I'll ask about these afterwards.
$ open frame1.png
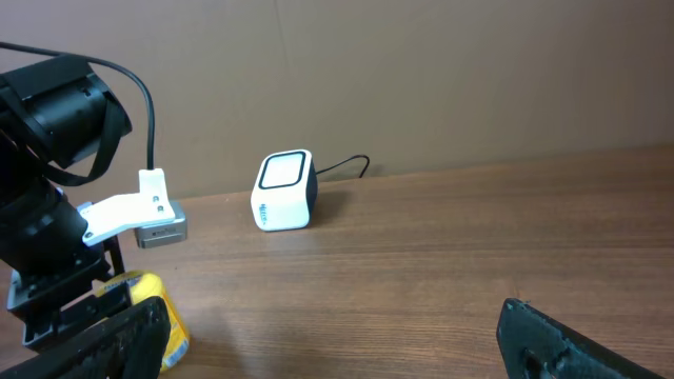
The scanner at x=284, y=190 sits 516 mm from the camera.
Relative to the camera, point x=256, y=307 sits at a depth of 385 mm.
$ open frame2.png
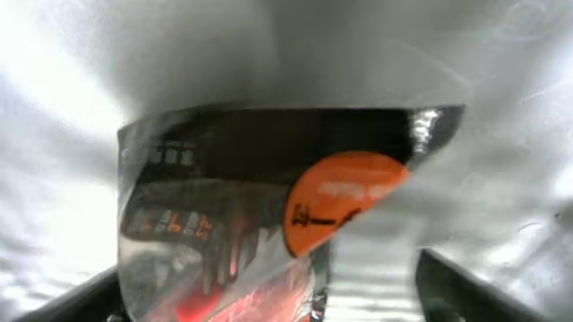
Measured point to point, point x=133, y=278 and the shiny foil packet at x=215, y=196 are 26 mm apart.
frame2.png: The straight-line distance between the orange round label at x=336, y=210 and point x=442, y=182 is 38 mm.
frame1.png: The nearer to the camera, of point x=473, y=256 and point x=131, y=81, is point x=473, y=256.
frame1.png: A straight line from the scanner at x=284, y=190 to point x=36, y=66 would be 322 mm long.
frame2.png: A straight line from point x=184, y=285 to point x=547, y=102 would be 93 mm long.
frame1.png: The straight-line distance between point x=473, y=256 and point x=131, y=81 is 694 mm.
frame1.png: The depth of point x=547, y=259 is 358 mm.
